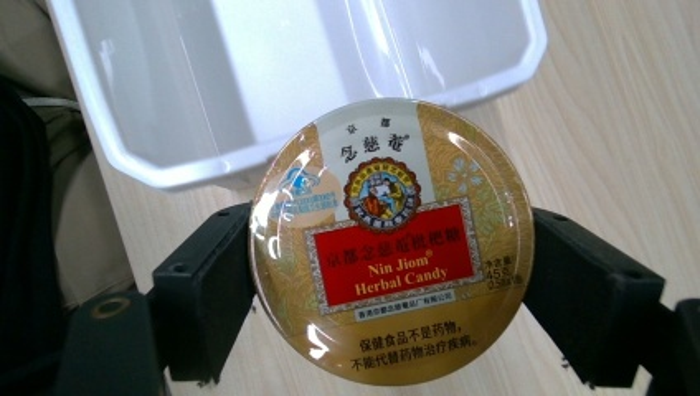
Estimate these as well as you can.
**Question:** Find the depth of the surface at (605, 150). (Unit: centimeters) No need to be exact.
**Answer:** about 29cm

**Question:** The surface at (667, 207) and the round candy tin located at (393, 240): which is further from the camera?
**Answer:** the surface at (667, 207)

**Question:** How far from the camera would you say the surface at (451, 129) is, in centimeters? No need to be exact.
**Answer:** about 8cm

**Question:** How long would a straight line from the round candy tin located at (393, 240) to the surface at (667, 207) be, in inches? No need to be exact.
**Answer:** about 13in

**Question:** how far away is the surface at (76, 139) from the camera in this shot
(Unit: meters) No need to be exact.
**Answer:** about 0.33m

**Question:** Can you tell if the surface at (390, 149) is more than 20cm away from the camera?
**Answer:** nope

